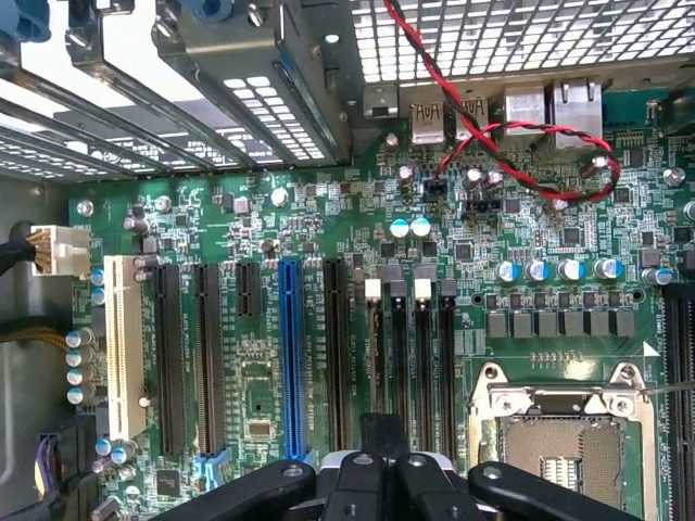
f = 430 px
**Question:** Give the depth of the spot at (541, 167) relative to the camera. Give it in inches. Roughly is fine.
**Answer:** 7 in.

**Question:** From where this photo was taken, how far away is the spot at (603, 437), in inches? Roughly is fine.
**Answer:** 7 in.

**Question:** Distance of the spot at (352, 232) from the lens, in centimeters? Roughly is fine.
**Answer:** 20 cm.

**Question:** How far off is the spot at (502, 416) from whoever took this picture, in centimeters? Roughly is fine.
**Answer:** 19 cm.

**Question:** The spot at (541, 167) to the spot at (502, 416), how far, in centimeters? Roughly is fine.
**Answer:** 11 cm.

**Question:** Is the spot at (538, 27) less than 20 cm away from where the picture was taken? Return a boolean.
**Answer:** True

